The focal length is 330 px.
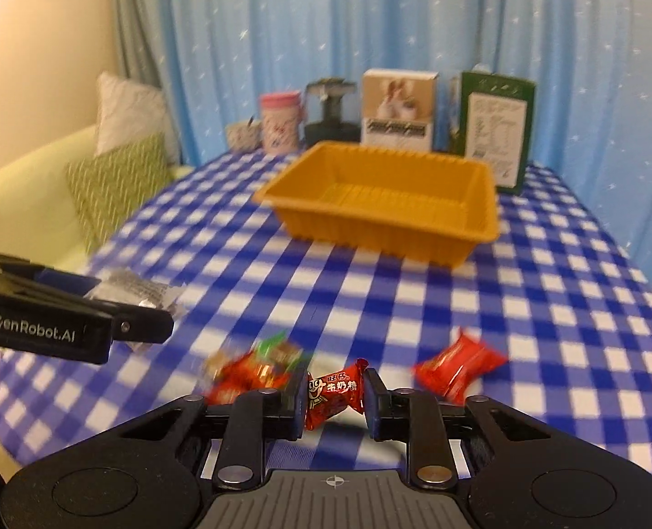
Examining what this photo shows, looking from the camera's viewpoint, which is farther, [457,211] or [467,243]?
[457,211]

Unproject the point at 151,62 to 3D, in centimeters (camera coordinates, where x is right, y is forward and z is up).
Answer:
(-80.1, 121.8, 95.6)

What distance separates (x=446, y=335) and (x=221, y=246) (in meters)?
0.290

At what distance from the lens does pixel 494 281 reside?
0.336 m

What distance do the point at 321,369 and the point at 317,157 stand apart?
342 millimetres

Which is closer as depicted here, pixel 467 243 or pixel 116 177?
pixel 467 243

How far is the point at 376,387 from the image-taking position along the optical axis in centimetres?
10.4

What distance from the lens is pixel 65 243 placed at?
105.7cm

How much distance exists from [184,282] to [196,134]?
44.98 inches

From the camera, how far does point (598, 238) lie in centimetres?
39.0

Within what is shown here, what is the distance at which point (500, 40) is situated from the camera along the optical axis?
23.74 inches

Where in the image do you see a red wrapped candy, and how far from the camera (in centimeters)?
(335, 391), 12.8 centimeters

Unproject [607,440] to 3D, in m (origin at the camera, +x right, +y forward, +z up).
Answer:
(0.218, 0.168, -0.130)

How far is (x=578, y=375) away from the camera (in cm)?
22.3

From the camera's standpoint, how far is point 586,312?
0.283 meters

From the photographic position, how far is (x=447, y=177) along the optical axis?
1.509 ft

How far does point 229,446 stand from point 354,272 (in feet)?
0.992

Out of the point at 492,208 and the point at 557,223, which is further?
the point at 557,223
